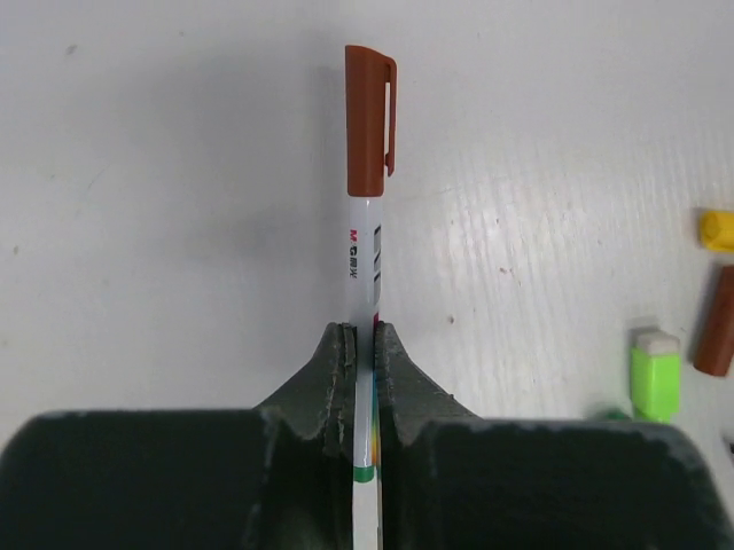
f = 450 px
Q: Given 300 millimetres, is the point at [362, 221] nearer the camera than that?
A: yes
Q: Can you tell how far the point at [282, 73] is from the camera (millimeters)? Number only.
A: 156
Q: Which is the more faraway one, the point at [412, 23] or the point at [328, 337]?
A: point at [412, 23]
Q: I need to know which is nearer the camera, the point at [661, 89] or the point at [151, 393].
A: point at [661, 89]
